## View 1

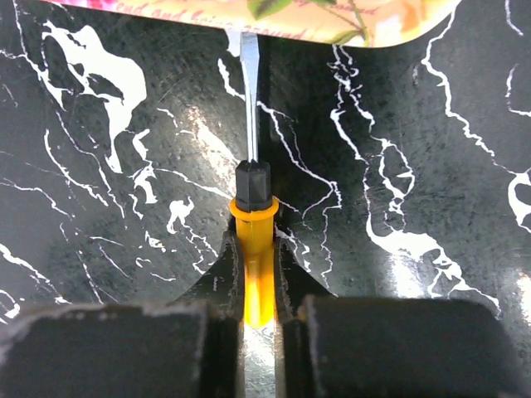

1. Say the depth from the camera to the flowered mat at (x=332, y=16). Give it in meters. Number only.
0.099
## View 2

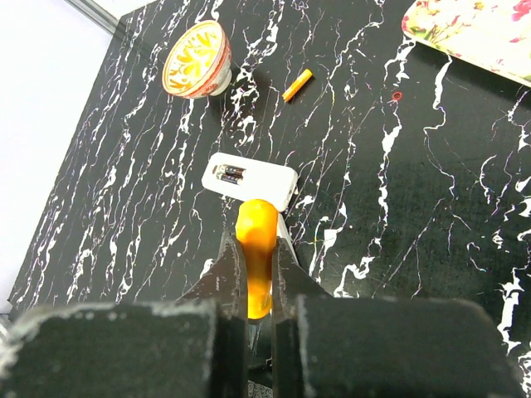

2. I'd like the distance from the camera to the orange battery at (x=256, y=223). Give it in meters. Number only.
0.116
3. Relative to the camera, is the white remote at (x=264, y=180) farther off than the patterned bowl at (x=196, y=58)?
no
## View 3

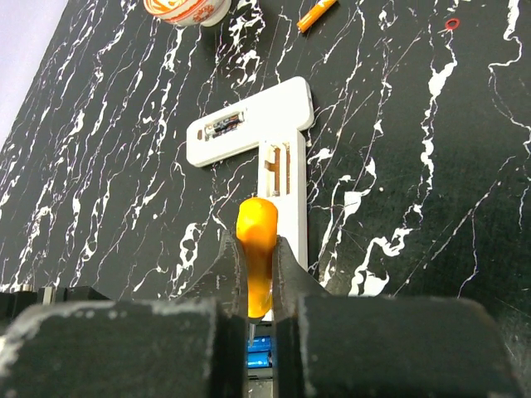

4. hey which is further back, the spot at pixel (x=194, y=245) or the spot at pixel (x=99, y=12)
spot at pixel (x=99, y=12)
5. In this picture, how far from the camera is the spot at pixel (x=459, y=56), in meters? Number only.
0.233
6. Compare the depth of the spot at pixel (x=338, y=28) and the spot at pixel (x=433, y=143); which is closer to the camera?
spot at pixel (x=433, y=143)
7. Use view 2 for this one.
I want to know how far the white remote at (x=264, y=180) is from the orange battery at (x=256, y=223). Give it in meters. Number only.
0.240
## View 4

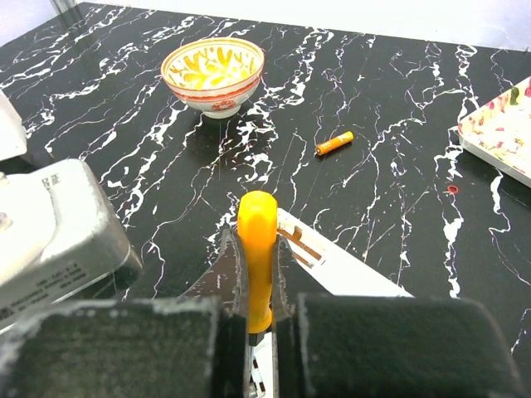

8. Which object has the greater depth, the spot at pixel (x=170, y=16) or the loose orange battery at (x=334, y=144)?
spot at pixel (x=170, y=16)
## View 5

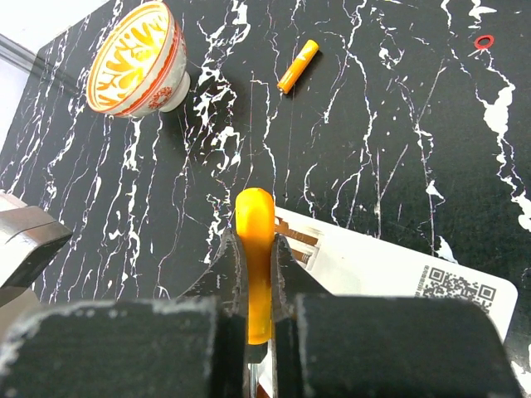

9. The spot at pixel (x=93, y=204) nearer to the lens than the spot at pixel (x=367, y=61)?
no
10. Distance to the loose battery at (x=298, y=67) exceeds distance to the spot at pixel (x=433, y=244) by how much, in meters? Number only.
0.078
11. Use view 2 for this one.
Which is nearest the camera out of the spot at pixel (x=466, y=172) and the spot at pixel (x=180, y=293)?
spot at pixel (x=466, y=172)
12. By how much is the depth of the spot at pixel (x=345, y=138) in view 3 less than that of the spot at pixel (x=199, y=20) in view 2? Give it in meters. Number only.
0.316
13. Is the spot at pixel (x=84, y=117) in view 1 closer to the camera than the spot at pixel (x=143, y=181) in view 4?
yes
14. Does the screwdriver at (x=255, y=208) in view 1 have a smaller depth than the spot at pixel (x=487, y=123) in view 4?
yes
